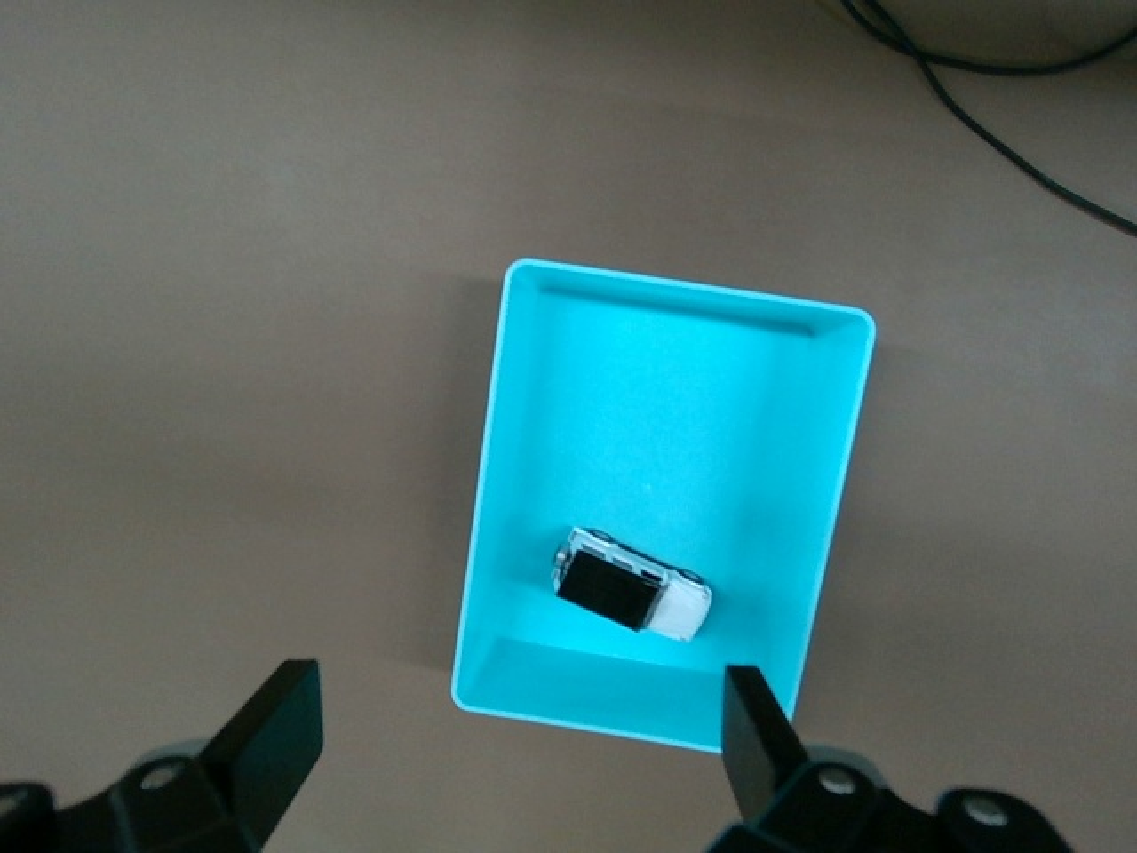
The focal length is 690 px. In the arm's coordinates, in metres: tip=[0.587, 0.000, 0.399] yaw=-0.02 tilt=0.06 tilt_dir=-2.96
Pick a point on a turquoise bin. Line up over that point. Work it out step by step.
Turquoise bin: at (677, 416)
Going straight down, the gripper lands at: (581, 451)
Gap right in the image ≈ 0.070 m
Gap up in the image ≈ 0.025 m
Image right, in the arm's axes = (cos(yaw), sin(yaw)) = (cos(-0.02), sin(-0.02)) = (1.000, -0.020)
Image up, in the arm's axes = (-sin(yaw), cos(yaw)) = (0.020, 1.000)
Move = gap right · image right + gap up · image up = 0.070 · (1.000, -0.020) + 0.025 · (0.020, 1.000) = (0.071, 0.024) m
Goal = tip + move = (0.587, 0.000) + (0.071, 0.024) = (0.658, 0.024) m
Distance to move = √(0.071² + 0.024²) = 0.075 m
Lined up already (within 0.02 m)? 0.075 ≥ 0.02, so no
